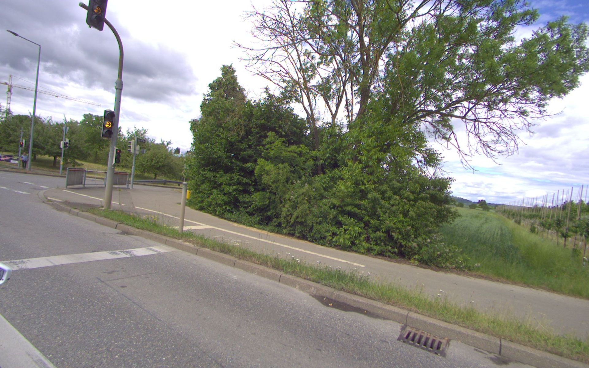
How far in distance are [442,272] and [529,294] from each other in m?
2.07

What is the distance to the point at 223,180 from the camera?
42.6 feet

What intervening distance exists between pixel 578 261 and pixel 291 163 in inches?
539

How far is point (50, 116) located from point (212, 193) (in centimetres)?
4584

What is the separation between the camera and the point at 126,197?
16078mm

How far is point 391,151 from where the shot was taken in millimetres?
12223

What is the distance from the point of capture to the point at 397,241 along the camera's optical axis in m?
10.2

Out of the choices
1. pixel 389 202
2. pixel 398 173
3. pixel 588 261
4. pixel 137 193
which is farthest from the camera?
pixel 137 193

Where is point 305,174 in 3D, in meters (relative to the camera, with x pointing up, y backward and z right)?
(0.74, -13.17, 0.42)

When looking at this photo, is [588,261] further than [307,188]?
Yes

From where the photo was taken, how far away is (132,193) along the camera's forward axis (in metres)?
18.0

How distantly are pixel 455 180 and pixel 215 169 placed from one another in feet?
33.5

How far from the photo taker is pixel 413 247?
9.72 meters

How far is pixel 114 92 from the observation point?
31.0ft

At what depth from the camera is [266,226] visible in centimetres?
1219

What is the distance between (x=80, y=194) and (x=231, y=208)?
7258mm

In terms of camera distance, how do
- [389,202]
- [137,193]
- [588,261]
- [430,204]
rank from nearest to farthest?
1. [430,204]
2. [389,202]
3. [588,261]
4. [137,193]

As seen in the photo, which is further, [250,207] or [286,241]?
[250,207]

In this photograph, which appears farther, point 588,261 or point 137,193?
point 137,193

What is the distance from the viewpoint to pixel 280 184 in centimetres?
1110

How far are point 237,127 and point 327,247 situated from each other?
665 cm

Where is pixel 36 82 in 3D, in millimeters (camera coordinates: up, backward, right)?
(8832, -25200, -21562)

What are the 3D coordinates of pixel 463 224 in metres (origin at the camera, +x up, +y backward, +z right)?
(-2.50, -24.04, 13.33)
